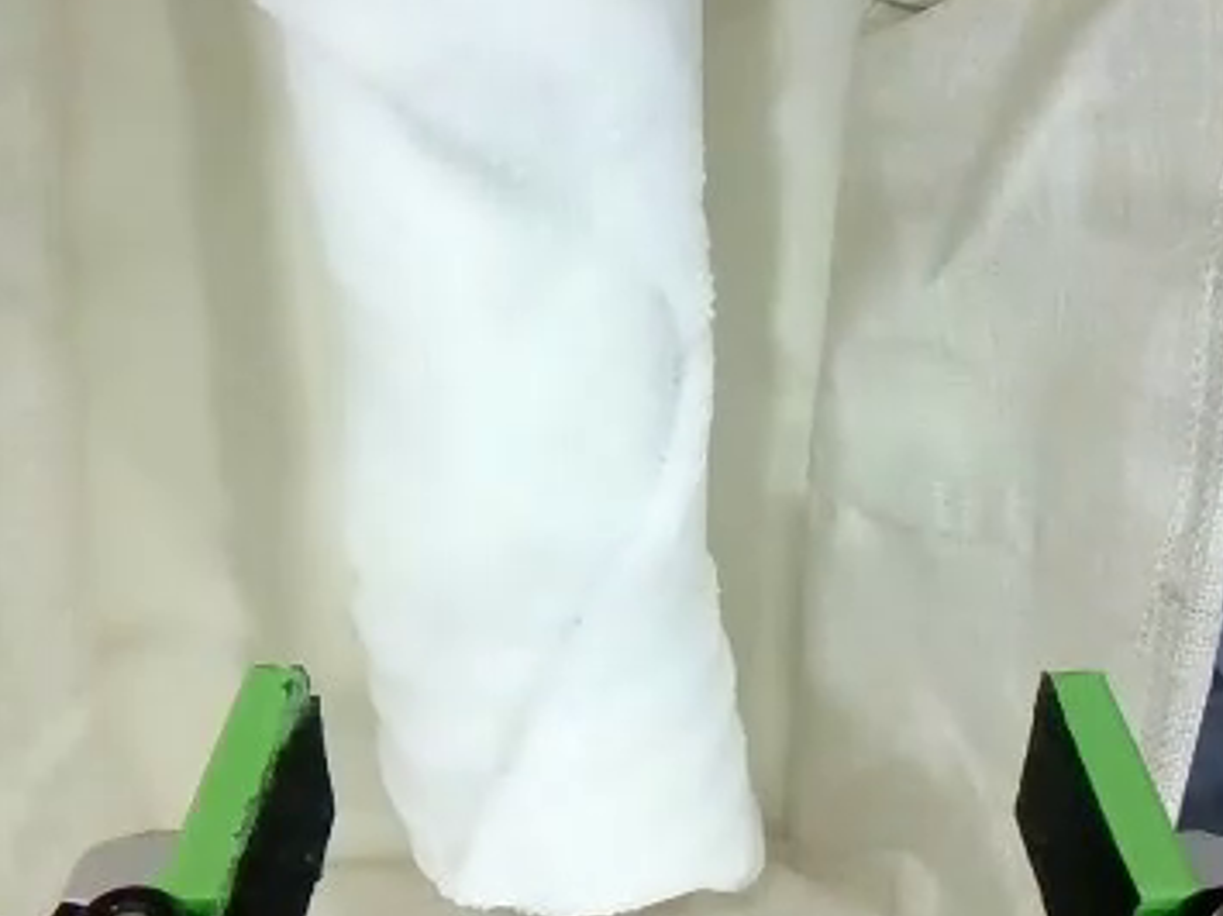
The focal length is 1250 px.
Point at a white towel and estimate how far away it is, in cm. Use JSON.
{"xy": [504, 301], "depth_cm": 19.2}
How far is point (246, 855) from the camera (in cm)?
10.3
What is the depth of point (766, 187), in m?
0.279
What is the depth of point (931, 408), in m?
0.262
